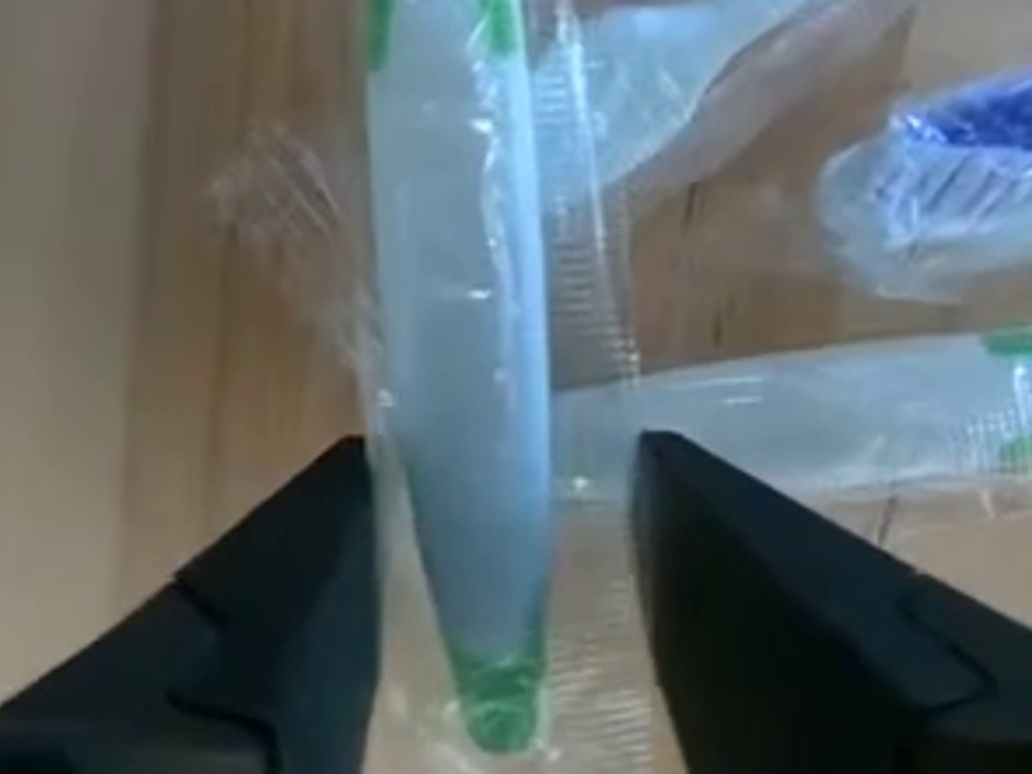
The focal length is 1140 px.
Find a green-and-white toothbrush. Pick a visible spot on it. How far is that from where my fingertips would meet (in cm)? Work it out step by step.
Where the fingertips would meet: pixel (536, 492), depth ≈ 10.9 cm
Green-and-white toothbrush: pixel (449, 204), depth ≈ 8.9 cm
Forward = object depth − fingertip depth = 8.9 − 10.9 = -2.0 cm
Right of the fingertips ≈ -0.9 cm
Down from the fingertips ≈ -2.6 cm
Straight-line distance = √(forward² + right² + down²) = √((-2.0)² + (-0.9)² + (-2.6)²) = 3.4 cm
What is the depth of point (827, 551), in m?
0.079
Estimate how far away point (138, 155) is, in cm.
11.5
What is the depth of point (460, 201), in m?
0.088
